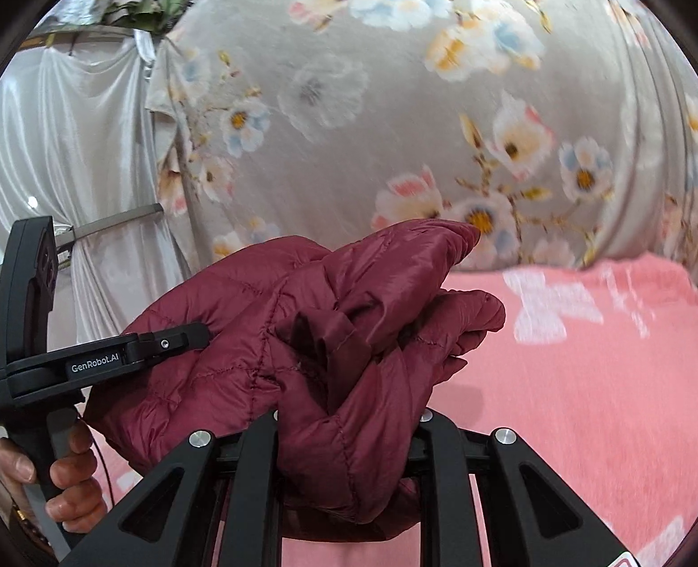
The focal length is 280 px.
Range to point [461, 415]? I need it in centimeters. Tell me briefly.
The estimated depth of point [461, 415] from the camera is 32.0 centimeters.
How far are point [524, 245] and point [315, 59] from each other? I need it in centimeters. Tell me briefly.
The straight-line distance between point [524, 245] and point [315, 59] is 66.8 centimeters.
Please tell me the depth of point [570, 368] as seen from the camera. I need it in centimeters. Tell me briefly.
The range from the camera to point [570, 368] is 31.1 centimeters.
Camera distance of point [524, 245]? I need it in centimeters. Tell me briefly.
Point [524, 245] appears at a camera distance of 59.0 centimeters.
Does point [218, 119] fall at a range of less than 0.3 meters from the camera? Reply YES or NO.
NO.
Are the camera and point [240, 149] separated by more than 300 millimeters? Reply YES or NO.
YES.
